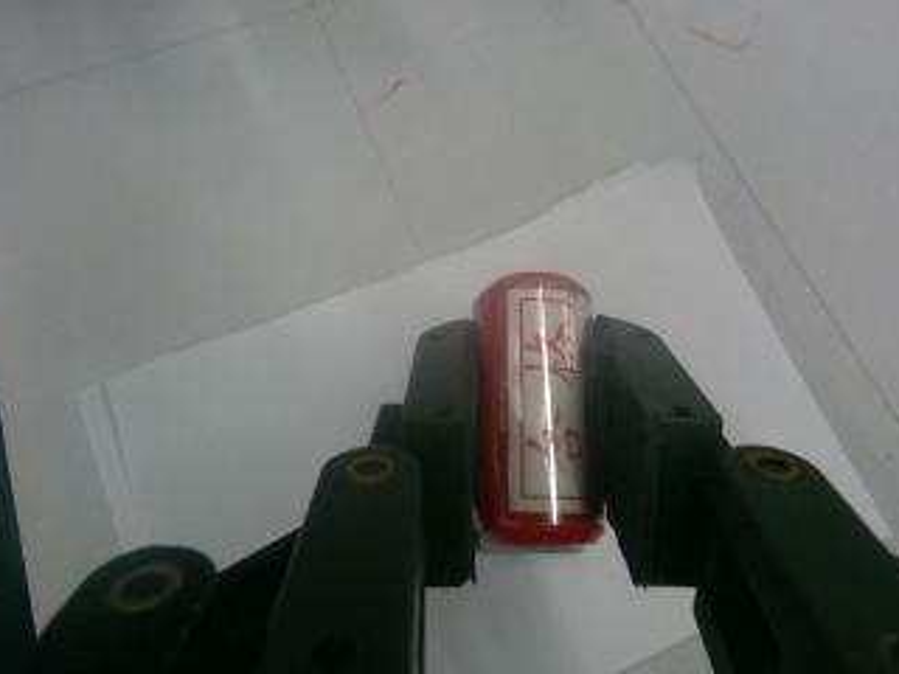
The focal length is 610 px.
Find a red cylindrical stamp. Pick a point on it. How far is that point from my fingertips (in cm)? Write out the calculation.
Where the fingertips would meet: at (527, 371), depth: about 11.2 cm
Red cylindrical stamp: at (532, 310), depth: about 9.5 cm
Forward = object depth - fingertip depth = 9.5 - 11.2 = -1.7 cm
Right of the fingertips: about -0.1 cm
Down from the fingertips: about -1.1 cm
Distance = sqrt(forward^2 + right^2 + down^2) = sqrt((-1.7)^2 + (-0.1)^2 + (-1.1)^2) = 2.0 cm
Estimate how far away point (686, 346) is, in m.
0.148
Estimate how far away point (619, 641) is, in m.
0.128
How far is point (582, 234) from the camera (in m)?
0.155
